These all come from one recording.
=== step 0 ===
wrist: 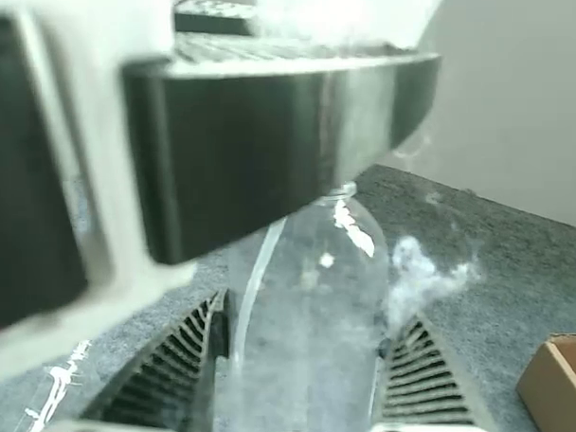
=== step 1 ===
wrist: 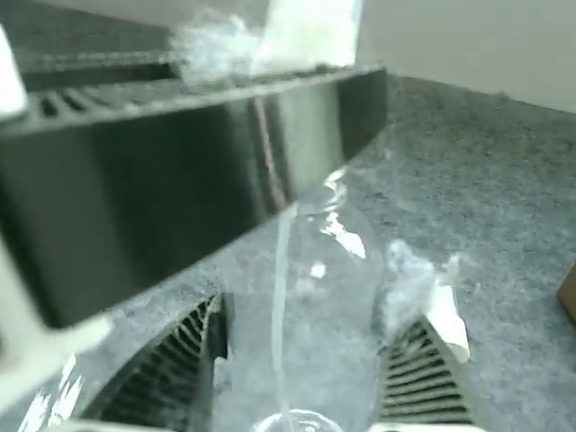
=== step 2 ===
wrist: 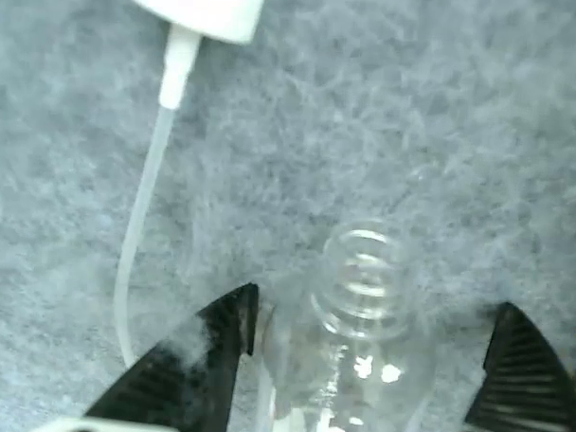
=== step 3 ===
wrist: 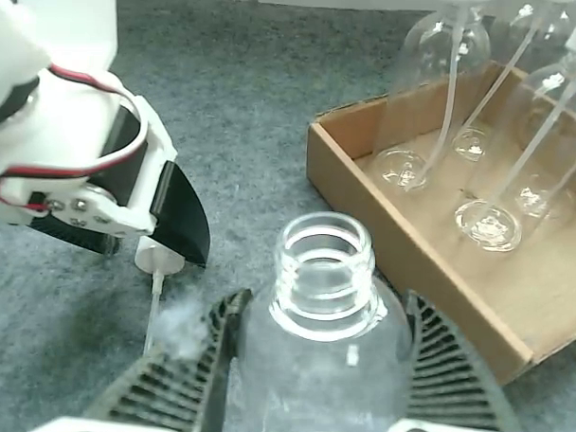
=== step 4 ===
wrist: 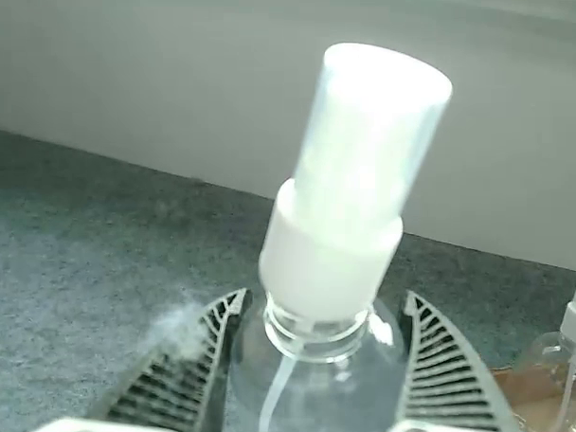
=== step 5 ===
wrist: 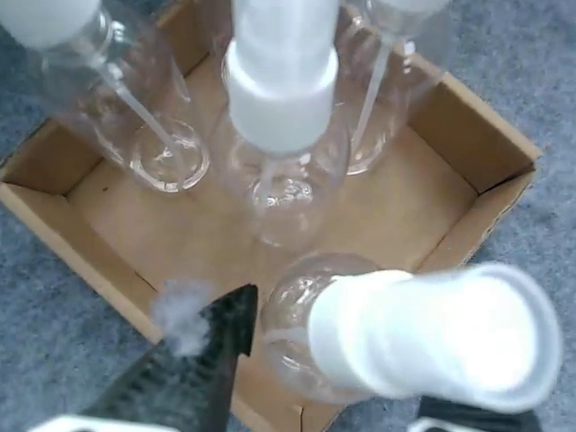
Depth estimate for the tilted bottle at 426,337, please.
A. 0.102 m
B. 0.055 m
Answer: B
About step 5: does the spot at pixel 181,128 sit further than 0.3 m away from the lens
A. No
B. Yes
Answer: A
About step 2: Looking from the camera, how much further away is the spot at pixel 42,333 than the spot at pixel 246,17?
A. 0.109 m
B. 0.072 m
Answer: B
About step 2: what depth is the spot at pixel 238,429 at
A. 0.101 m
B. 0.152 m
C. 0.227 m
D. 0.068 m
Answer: B
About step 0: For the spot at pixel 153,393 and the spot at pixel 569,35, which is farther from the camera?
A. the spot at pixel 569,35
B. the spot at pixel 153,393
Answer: A
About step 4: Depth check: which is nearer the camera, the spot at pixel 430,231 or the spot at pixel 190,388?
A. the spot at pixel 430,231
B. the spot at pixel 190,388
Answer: B
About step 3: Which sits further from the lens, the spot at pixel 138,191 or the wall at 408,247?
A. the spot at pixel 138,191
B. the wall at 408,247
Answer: B
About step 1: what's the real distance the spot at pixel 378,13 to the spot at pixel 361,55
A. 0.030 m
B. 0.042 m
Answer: B
